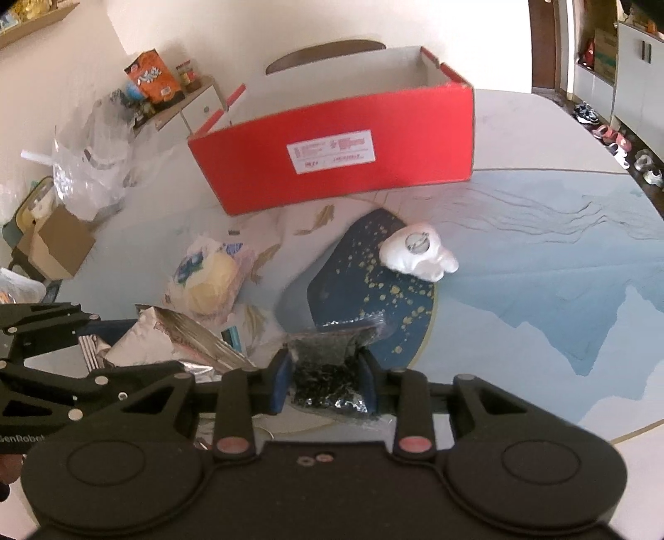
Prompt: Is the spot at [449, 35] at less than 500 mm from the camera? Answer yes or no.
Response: no

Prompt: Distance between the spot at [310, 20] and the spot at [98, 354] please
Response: 1205 mm

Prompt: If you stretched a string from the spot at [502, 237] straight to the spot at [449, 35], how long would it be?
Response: 1069 mm

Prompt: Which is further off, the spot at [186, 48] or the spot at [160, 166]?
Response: the spot at [186, 48]

